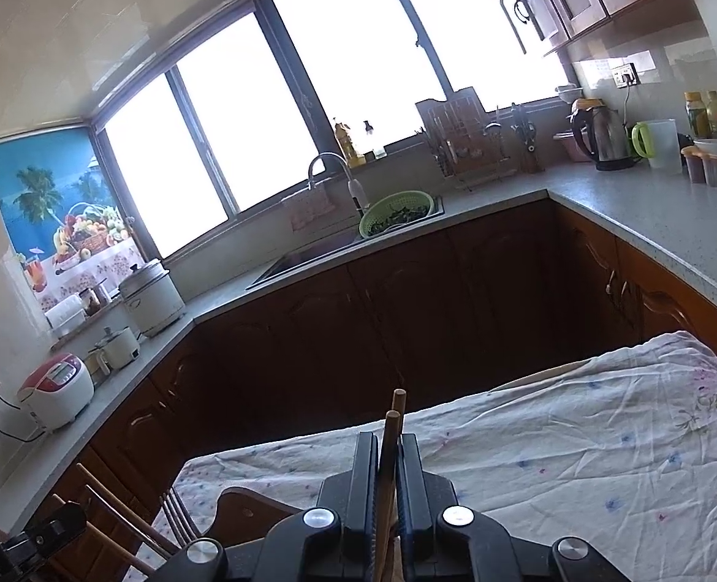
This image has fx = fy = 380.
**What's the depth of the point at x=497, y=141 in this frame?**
Roughly 54.3 in from the viewpoint.

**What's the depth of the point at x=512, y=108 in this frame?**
Roughly 51.6 in from the viewpoint.

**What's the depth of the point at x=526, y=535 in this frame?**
Roughly 9.4 in from the viewpoint.

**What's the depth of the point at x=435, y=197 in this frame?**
Roughly 60.1 in from the viewpoint.

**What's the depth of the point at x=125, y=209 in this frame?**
Roughly 83.2 in from the viewpoint.

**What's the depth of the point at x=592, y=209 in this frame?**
Roughly 28.8 in from the viewpoint.

